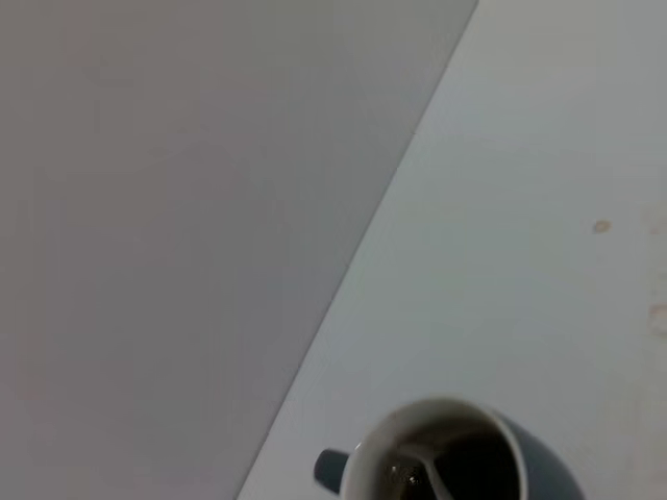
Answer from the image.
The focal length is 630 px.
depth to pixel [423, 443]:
0.289 m
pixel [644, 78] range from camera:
0.414 m
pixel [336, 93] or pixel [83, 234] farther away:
pixel [336, 93]
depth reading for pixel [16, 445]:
0.302 m
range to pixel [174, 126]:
0.348 m
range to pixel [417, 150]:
0.499 m
